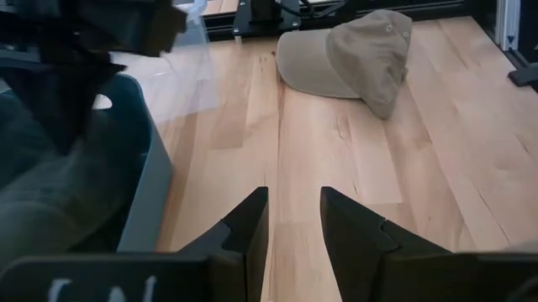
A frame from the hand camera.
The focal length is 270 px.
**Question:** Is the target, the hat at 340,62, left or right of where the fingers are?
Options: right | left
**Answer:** right

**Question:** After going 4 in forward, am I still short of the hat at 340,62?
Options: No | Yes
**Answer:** Yes

